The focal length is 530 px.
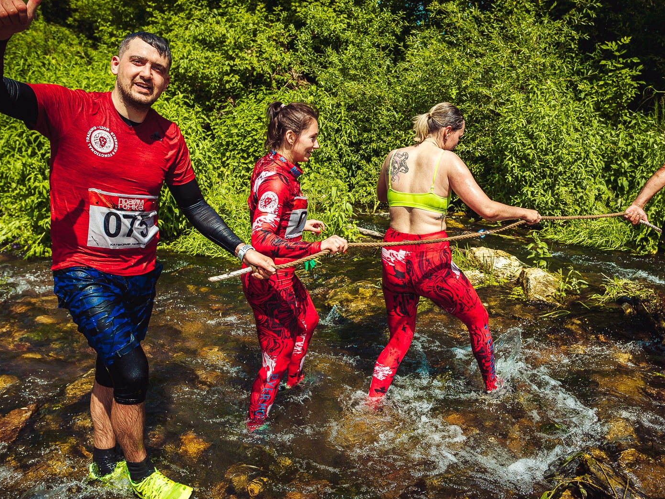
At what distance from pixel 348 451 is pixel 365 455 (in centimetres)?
12

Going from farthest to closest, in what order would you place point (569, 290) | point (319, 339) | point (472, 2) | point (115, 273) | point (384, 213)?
point (472, 2) → point (384, 213) → point (569, 290) → point (319, 339) → point (115, 273)

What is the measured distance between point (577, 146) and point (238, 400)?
7152 mm

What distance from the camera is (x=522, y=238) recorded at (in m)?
9.08

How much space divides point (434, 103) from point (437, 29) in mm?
6510

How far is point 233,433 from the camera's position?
3.76 m

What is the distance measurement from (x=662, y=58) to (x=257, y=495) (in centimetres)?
1476

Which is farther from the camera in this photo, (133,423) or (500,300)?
(500,300)

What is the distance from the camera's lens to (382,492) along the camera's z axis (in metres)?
3.17

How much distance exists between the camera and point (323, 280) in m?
7.15

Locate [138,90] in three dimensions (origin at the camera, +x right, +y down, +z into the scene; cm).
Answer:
(-91, -75, 259)

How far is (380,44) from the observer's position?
45.0 ft

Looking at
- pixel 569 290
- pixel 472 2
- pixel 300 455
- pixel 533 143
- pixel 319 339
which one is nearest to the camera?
pixel 300 455

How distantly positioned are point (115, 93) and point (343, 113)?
885 cm

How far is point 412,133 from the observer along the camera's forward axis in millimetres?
11174

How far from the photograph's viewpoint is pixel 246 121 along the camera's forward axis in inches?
394

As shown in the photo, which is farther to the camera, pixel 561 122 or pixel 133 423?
pixel 561 122

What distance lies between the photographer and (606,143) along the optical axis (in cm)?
924

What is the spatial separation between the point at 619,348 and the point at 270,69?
10153mm

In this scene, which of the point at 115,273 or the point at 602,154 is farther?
the point at 602,154

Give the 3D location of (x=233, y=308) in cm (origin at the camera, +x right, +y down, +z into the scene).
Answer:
(-111, 67, 616)

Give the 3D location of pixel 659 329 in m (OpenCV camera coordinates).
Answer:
(3.31, 0.81, 5.16)

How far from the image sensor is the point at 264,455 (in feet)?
11.5
